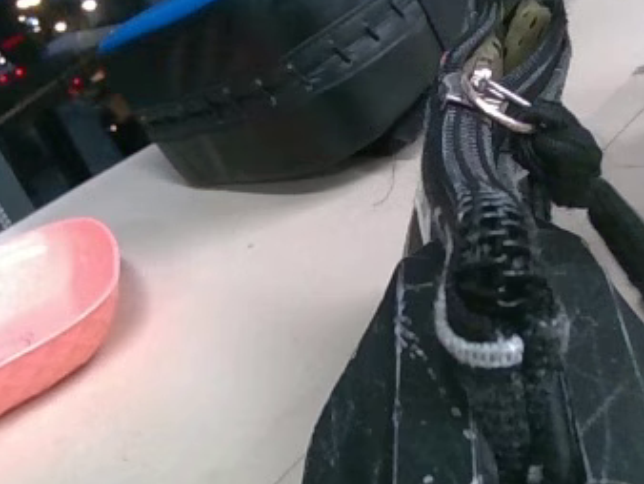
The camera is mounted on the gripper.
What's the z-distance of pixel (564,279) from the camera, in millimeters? 72 millimeters
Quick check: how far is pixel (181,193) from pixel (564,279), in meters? 0.492 meters
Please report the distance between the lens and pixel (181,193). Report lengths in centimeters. 54.8 centimeters
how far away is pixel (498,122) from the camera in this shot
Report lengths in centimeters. 10.4 centimeters
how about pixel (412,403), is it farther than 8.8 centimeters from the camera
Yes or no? No
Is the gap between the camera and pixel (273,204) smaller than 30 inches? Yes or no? Yes
